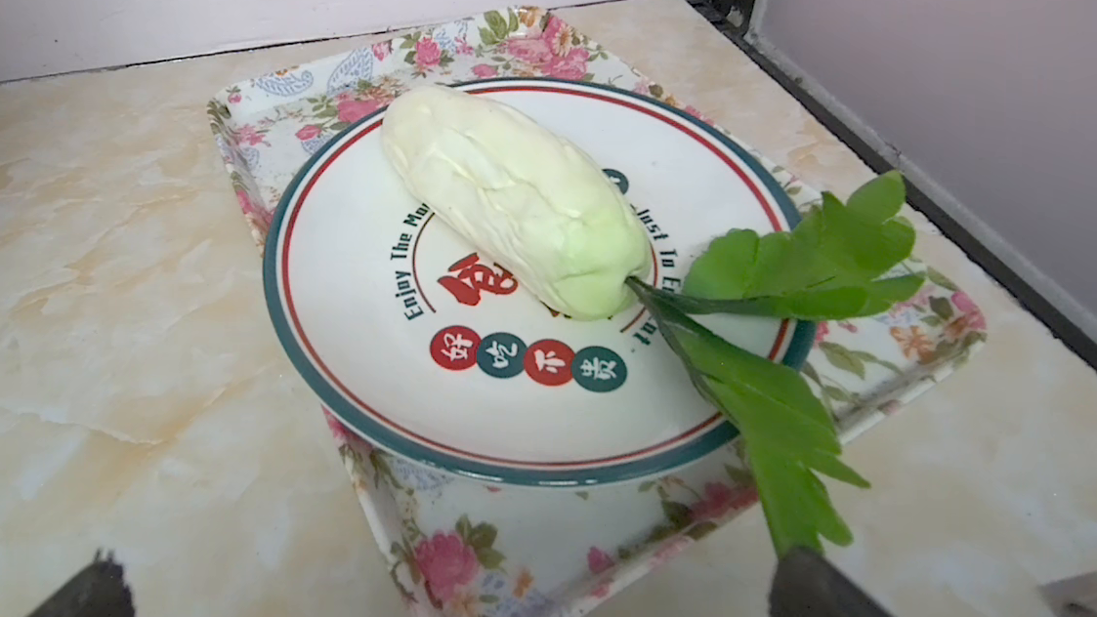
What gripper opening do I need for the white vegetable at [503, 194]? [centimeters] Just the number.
5.2

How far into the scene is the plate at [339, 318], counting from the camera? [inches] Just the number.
9.5

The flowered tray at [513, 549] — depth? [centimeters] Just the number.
18.9

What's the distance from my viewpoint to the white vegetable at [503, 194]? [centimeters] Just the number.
24.2

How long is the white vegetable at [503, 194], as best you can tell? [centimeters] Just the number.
11.9

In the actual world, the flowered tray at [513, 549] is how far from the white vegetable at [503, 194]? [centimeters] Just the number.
11.1

